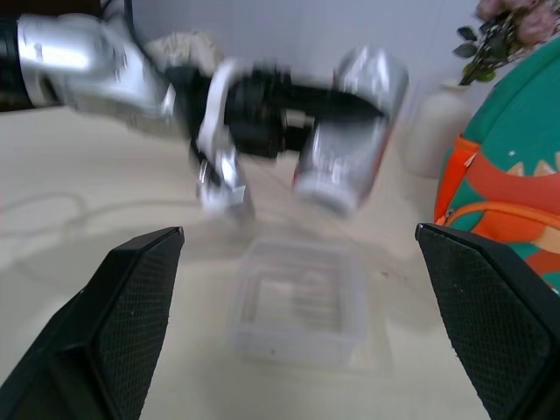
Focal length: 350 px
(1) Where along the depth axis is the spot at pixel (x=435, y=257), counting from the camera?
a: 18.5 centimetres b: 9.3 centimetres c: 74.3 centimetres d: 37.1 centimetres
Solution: b: 9.3 centimetres
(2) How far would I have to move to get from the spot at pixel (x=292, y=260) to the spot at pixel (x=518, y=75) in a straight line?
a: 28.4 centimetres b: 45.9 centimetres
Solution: a: 28.4 centimetres
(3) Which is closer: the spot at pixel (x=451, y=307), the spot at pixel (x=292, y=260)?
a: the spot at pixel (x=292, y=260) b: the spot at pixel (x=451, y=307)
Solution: b: the spot at pixel (x=451, y=307)
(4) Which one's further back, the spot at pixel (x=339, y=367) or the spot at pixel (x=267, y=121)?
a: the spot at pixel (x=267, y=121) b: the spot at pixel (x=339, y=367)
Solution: b: the spot at pixel (x=339, y=367)
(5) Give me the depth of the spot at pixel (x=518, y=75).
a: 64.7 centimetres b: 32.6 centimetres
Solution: b: 32.6 centimetres
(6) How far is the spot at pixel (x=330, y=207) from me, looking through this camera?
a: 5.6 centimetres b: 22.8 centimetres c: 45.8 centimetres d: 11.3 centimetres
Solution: b: 22.8 centimetres
